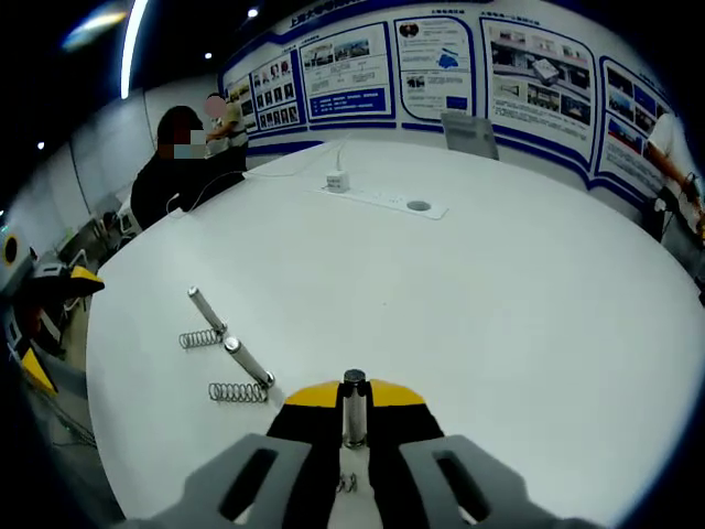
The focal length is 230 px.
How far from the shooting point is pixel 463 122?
1.010m

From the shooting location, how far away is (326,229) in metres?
0.336

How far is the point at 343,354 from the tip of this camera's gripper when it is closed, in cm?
5.8

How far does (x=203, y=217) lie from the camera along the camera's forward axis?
0.456 metres

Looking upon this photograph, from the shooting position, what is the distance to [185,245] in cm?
36.1

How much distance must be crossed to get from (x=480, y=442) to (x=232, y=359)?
214 millimetres

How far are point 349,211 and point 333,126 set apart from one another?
2.527 metres

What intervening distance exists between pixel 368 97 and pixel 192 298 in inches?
96.51

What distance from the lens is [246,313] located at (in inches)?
8.75

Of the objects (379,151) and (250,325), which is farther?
(379,151)

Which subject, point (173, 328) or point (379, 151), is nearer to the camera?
point (173, 328)

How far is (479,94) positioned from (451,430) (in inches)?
83.13

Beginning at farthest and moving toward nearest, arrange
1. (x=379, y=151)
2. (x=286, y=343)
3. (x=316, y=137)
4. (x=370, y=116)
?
(x=316, y=137)
(x=370, y=116)
(x=379, y=151)
(x=286, y=343)

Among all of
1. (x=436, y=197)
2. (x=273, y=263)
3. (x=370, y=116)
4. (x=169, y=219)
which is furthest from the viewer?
(x=370, y=116)

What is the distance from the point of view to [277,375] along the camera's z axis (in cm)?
16.8

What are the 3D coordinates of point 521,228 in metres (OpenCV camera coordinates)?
(0.274, -0.073, 0.309)

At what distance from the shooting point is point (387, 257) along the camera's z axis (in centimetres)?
27.4

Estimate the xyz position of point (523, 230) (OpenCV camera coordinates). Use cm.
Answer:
(27.4, -6.8, 30.3)

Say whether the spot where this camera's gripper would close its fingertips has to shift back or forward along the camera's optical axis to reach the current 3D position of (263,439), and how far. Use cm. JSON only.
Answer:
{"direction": "back", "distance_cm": 7.3}

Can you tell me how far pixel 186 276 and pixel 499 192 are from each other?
629 millimetres

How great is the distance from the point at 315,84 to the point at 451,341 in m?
2.943

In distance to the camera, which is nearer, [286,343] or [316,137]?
[286,343]

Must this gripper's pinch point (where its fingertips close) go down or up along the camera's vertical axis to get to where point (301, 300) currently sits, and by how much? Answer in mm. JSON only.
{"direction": "up", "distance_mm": 33}

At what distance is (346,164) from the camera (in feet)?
2.063

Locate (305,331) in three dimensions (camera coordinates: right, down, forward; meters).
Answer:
(-0.046, 0.053, 0.201)

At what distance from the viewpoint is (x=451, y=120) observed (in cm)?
99.0

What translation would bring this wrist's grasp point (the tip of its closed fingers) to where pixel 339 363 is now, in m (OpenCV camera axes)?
(-0.018, 0.011, 0.050)
